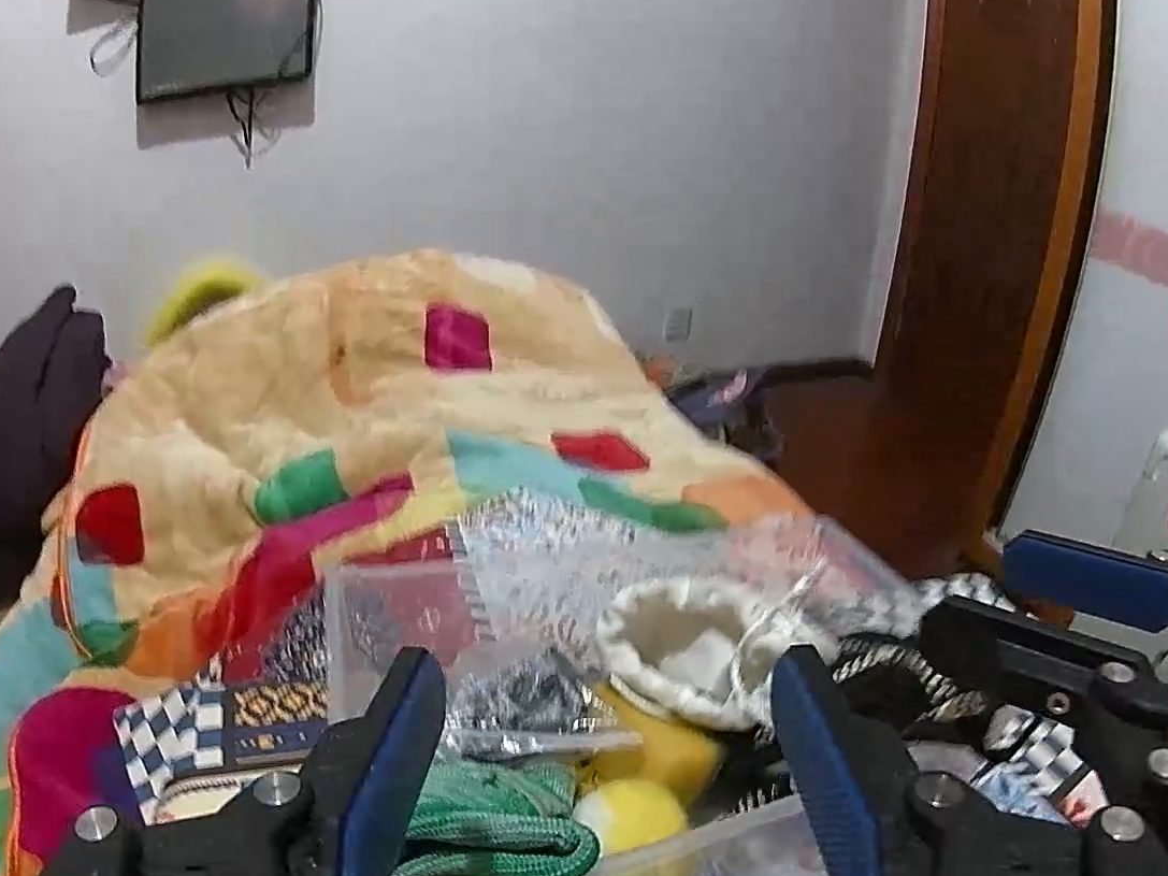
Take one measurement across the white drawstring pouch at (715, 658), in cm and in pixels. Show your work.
True size ≈ 5.7 cm
Edge pixels: (714, 728), (718, 577)
Apparent size = sqrt((718 - 714)^2 + (728 - 577)^2) = 151 px
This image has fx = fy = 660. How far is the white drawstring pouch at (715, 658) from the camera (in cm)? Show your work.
Depth = focal length * true size / apparent size = 660 * 5.7 / 151 = 24.9 cm
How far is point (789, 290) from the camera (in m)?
2.08
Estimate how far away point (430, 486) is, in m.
0.53
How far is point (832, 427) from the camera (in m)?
2.03
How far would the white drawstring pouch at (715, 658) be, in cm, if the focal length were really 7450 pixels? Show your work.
Depth = focal length * true size / apparent size = 7450 * 5.7 / 151 = 281.2 cm
